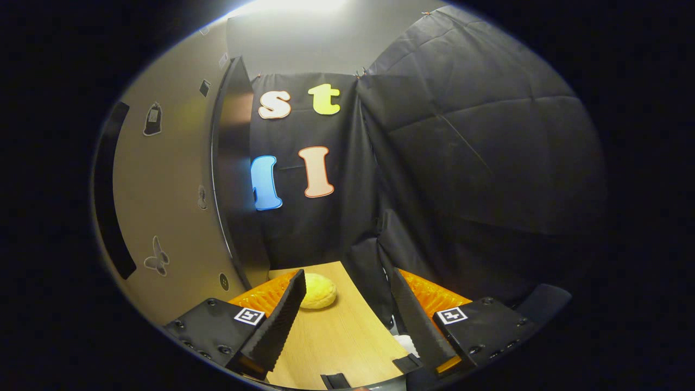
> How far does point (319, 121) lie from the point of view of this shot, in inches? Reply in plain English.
Along the camera's viewing axis, point (319, 121) is 34.5 in out.
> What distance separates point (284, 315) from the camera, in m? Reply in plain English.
The range from the camera to point (284, 315) is 0.079 m.
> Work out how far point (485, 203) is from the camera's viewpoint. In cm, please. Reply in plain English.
Measured from the camera, point (485, 203) is 35.5 cm away.
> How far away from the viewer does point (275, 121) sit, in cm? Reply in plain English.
The z-distance from the camera to point (275, 121) is 78.9 cm.
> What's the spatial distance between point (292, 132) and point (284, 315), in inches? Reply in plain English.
The distance from point (292, 132) to point (284, 315) is 36.9 in.
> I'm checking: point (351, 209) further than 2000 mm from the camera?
No.
